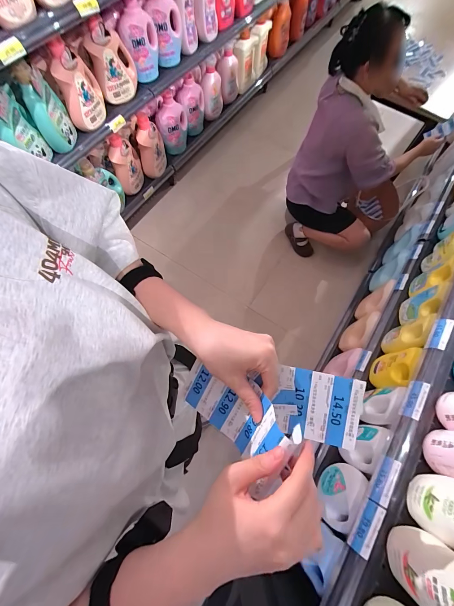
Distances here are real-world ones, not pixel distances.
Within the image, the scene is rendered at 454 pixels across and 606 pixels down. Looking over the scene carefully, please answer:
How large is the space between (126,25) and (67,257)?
1.504 m

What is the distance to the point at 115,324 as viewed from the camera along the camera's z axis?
0.255 meters

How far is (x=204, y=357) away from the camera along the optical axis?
29.2cm

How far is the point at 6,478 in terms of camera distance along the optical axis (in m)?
0.174

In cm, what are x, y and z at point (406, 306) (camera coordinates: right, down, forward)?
(61.7, 1.3, 93.7)

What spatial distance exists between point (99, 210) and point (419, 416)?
642 mm

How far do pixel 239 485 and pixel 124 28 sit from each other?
1.695 metres

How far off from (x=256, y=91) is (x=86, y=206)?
7.602ft

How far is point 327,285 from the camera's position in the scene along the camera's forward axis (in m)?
1.573

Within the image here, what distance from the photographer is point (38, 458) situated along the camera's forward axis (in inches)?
7.62

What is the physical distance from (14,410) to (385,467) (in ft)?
1.913

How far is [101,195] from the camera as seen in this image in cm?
29.8

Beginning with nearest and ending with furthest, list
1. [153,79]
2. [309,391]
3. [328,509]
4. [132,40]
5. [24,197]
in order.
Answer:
1. [24,197]
2. [309,391]
3. [328,509]
4. [132,40]
5. [153,79]

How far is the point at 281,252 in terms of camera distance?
163.7 cm

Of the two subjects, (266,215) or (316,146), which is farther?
(266,215)

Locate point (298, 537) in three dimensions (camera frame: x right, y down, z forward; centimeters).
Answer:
(5.6, 18.3, 21.2)

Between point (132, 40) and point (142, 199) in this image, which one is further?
point (142, 199)

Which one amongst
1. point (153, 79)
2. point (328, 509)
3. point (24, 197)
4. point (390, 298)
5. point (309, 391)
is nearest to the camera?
point (24, 197)

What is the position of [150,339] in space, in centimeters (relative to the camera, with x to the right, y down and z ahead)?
(-8.0, 3.8, 28.5)

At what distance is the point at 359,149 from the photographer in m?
1.126

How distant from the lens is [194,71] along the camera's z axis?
1.590 m

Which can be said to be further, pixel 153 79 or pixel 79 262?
pixel 153 79

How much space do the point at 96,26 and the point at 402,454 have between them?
65.29 inches
